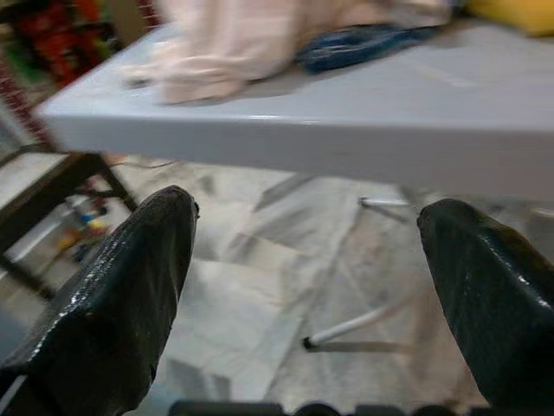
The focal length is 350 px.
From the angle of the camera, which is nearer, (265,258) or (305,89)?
(305,89)

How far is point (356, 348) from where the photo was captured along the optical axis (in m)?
0.810

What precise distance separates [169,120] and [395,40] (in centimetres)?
17.0

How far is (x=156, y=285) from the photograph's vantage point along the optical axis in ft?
0.235

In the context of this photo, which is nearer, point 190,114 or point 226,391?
point 190,114

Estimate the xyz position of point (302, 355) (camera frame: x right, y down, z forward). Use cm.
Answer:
(5.3, 36.0, 83.2)

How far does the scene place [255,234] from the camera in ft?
3.654

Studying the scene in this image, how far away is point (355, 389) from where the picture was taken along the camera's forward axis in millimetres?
767

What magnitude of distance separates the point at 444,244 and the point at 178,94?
0.235 meters

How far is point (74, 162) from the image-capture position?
89.6cm

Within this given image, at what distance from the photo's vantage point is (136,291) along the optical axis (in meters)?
0.064

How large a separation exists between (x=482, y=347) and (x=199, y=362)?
92.7 cm

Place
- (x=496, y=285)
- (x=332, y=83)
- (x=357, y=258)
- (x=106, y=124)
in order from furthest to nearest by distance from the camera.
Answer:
(x=357, y=258) > (x=106, y=124) > (x=332, y=83) > (x=496, y=285)

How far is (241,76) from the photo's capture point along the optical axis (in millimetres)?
230

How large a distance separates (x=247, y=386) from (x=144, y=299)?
2.821 feet

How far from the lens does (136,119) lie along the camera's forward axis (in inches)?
11.18

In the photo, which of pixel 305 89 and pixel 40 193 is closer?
pixel 305 89

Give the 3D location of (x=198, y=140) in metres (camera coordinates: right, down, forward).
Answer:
(-0.062, -0.049, 0.259)

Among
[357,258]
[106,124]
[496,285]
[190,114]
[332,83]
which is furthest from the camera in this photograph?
[357,258]

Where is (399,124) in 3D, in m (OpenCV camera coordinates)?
(0.062, -0.042, 0.178)

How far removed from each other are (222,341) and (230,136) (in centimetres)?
78.5

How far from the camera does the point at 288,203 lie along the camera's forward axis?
45.79 inches

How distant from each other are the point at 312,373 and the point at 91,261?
2.754 ft
